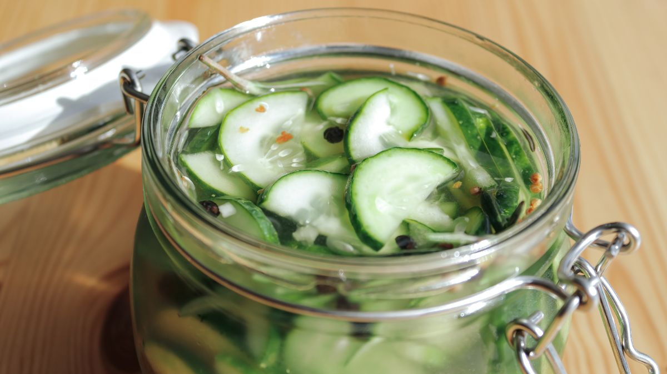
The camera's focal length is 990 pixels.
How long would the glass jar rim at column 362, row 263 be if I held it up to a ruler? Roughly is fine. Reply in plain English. At full length, the glass jar rim at column 362, row 263 measures close to 98 millimeters.
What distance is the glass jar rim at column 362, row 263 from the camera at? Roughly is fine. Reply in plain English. The depth of the glass jar rim at column 362, row 263 is 209 millimeters.
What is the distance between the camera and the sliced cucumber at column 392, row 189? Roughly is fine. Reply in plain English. The sliced cucumber at column 392, row 189 has a depth from the camera of 236 millimeters.
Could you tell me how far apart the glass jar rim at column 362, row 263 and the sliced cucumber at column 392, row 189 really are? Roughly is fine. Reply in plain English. The straight-line distance between the glass jar rim at column 362, row 263 and the sliced cucumber at column 392, row 189 is 33 millimeters.
